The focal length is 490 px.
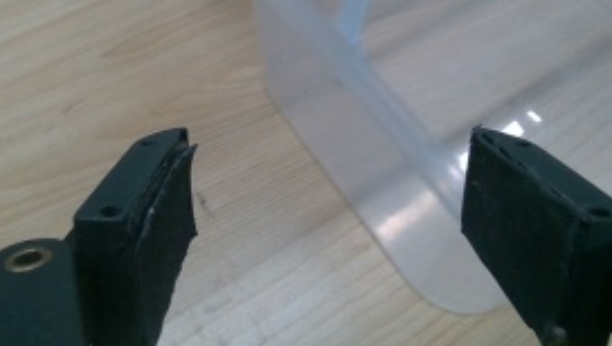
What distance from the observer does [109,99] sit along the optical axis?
0.262m

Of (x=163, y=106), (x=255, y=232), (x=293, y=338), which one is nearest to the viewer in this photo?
(x=293, y=338)

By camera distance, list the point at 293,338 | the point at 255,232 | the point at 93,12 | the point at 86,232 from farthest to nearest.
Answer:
the point at 93,12 → the point at 255,232 → the point at 293,338 → the point at 86,232

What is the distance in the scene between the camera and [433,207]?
237 mm

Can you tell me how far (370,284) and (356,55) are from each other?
10.9 cm

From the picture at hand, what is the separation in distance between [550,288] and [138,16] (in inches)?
11.06

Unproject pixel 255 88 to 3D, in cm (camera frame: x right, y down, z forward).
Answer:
(-2.9, -4.7, 26.8)

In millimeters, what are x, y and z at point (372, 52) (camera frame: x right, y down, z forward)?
(38, -70, 280)

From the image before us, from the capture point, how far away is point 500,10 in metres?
0.297

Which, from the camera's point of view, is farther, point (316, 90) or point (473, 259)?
point (316, 90)

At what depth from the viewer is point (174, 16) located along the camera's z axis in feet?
0.958

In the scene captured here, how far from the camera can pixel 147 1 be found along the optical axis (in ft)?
0.977

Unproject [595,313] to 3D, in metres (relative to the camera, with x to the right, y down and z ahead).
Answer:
(0.042, 0.021, 0.076)

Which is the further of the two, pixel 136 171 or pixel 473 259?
pixel 473 259

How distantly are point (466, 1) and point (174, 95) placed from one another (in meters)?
0.188

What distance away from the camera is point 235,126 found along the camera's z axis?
256mm

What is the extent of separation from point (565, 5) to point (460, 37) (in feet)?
0.241

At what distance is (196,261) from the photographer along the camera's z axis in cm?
22.3

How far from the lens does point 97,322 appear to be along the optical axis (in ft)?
0.239

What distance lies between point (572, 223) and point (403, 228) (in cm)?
16.1

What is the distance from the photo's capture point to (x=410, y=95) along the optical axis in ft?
0.876
